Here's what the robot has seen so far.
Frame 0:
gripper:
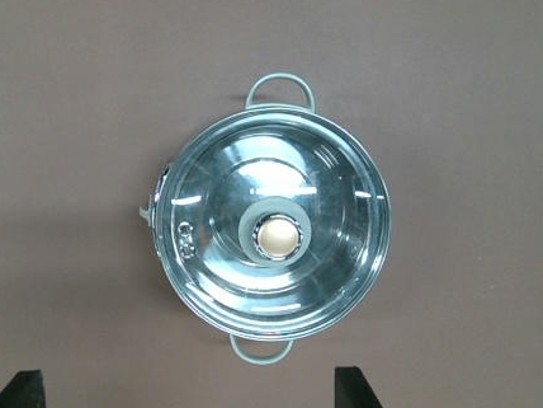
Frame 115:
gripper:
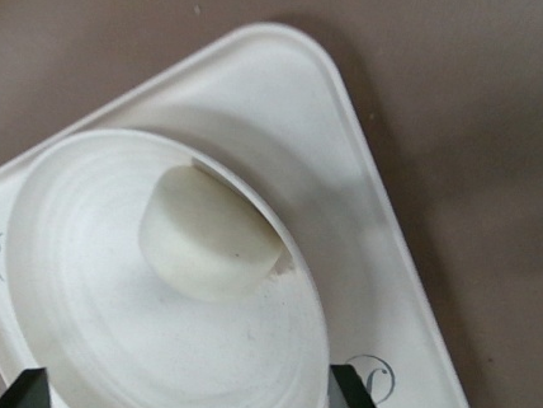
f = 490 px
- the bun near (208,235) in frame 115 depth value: 210 millimeters
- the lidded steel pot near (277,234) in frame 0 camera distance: 458 millimeters
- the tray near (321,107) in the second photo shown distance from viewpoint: 209 millimeters
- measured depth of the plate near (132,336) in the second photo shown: 292 millimeters
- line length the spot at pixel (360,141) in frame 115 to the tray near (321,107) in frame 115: 22 millimeters
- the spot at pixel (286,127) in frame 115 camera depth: 217 millimeters
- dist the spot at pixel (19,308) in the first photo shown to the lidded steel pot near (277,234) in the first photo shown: 391 millimeters
